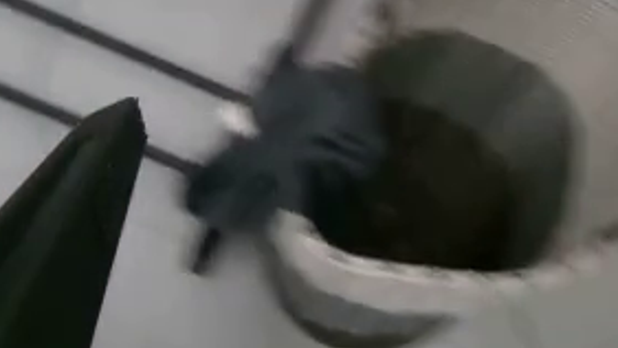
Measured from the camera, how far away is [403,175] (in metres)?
1.09

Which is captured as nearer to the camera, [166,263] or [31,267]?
[31,267]

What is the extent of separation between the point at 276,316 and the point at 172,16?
50.5 cm

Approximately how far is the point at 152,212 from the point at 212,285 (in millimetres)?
131

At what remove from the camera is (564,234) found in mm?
786

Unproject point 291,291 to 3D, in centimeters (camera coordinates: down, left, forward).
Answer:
(14.5, 2.0, 89.2)

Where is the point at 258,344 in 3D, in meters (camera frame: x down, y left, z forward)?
(0.229, 0.066, 0.976)

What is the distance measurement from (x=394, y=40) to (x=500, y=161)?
1.011 feet

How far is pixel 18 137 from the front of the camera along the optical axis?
99.2 centimetres

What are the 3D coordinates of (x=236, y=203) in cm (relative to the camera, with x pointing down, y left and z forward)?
(2.6, 6.5, 65.7)

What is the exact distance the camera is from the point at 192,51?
1.13 m

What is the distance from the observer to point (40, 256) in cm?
14.5

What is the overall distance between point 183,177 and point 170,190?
0.090ft

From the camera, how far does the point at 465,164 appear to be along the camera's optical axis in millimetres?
1062

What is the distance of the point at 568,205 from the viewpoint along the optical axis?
833 mm

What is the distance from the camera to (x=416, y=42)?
89.3 cm

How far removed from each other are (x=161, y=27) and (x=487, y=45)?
521 millimetres

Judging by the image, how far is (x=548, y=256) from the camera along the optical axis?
783mm

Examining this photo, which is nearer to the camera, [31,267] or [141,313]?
[31,267]

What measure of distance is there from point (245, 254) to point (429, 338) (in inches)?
11.75
